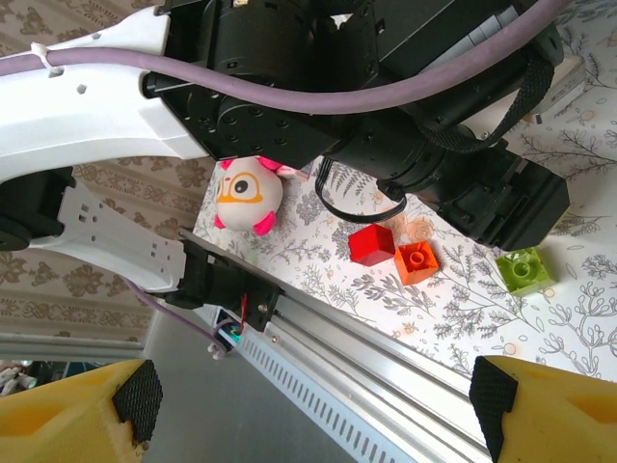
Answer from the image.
Aligning the TCP with the green brick requires a shift to the right.
In the gripper's forward direction, the gap from the tips to the green brick measures 185mm.
